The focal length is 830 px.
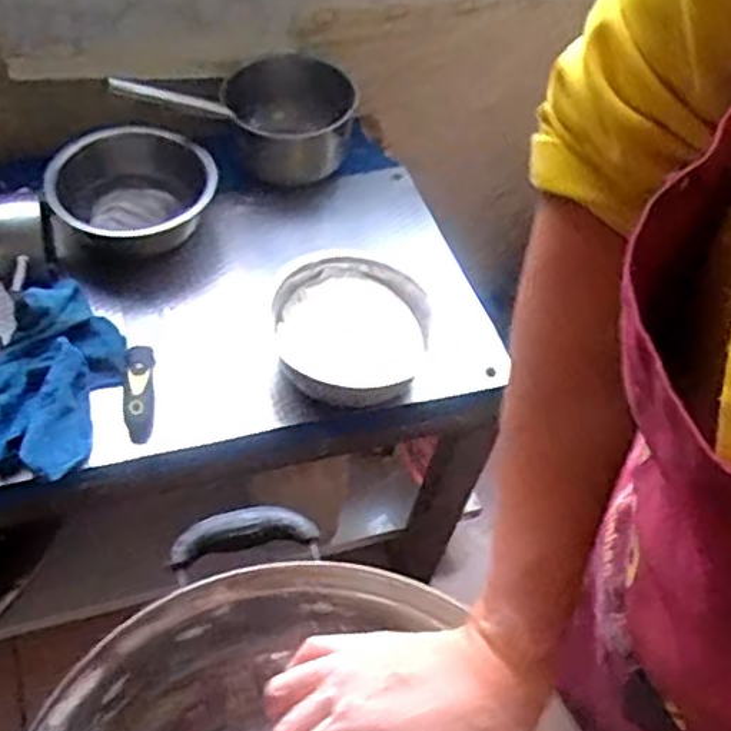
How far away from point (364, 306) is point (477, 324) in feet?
0.518

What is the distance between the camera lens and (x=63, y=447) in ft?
2.491

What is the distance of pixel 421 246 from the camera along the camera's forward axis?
109.9 cm

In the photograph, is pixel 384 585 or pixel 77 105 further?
pixel 77 105

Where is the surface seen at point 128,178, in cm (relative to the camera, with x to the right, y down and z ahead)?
(-28.2, -21.8, 99.4)

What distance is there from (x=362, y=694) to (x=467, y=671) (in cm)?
4.6

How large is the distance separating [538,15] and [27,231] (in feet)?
2.520

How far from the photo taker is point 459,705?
332 mm

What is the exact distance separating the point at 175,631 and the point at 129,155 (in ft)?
2.330

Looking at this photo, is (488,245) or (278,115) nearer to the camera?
(278,115)

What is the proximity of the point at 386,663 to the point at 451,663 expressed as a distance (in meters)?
0.030

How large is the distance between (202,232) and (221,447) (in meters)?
0.326

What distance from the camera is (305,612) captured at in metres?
0.451

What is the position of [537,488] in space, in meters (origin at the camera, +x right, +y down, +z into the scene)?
(0.072, 0.053, 0.346)

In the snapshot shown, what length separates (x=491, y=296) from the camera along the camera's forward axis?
153.4 cm

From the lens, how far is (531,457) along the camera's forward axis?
345mm

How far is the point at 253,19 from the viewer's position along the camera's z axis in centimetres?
108.2

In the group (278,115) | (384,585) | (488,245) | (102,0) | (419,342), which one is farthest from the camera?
(488,245)

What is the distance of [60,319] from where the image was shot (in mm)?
838

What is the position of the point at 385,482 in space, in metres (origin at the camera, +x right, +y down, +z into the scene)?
(0.028, 0.174, 1.196)

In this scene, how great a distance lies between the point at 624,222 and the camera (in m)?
0.298

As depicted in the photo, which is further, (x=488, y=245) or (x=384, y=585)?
(x=488, y=245)

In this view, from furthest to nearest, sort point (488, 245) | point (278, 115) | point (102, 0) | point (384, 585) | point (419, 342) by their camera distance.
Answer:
point (488, 245) > point (278, 115) > point (102, 0) > point (419, 342) > point (384, 585)
